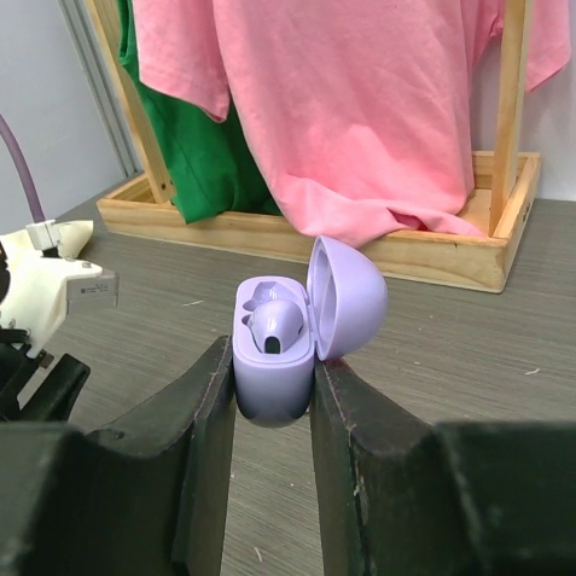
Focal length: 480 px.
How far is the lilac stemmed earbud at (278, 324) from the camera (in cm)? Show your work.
Actual size ≈ 1.4 cm
Edge pixels: (252, 336), (302, 315)
Size in pixels = √((302 − 252)² + (336 − 315)²) = 54 px
Depth = focal length × actual size / size in pixels = 480 × 1.4 / 54 = 12.4 cm
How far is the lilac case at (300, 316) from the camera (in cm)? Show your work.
Actual size ≈ 4.5 cm
Edge pixels: (236, 387), (359, 252)
Size in pixels = √((359 − 236)² + (387 − 252)²) = 183 px
Depth = focal length × actual size / size in pixels = 480 × 4.5 / 183 = 11.8 cm
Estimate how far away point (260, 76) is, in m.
0.437
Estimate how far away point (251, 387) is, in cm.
11.3
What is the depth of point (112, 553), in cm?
4.9
